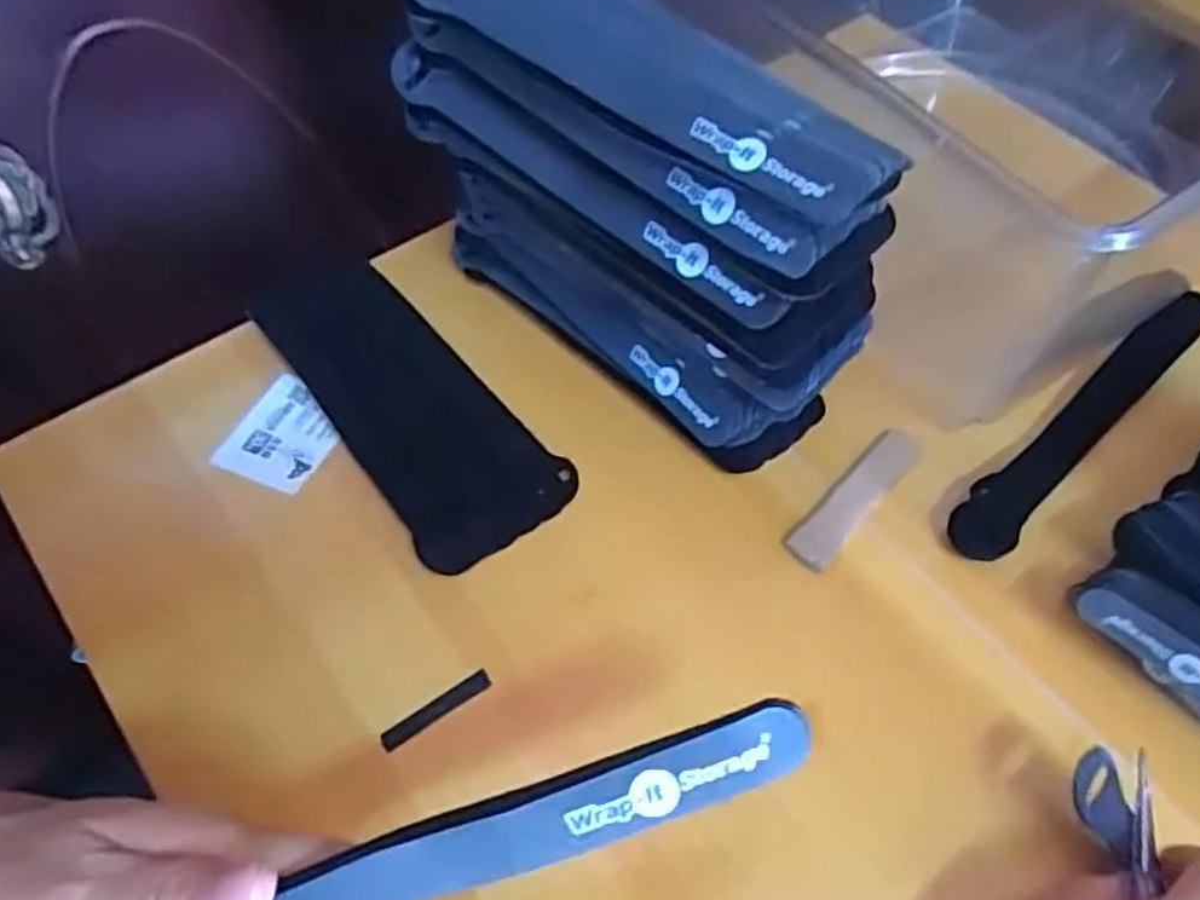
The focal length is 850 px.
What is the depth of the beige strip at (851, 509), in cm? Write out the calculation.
Opposite edges: (911, 437), (798, 561)
Physical size ≈ 7.8 cm
Apparent size = √((911 − 798)² + (561 − 437)²) = 168 px
Depth = focal length × physical size ÷ apparent size = 850 × 7.8 ÷ 168 = 39.5 cm
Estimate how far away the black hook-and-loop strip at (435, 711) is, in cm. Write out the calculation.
Opposite edges: (380, 746), (488, 675)
Physical size ≈ 5.2 cm
Apparent size = √((488 − 380)² + (746 − 675)²) = 129 px
Depth = focal length × physical size ÷ apparent size = 850 × 5.2 ÷ 129 = 34.3 cm
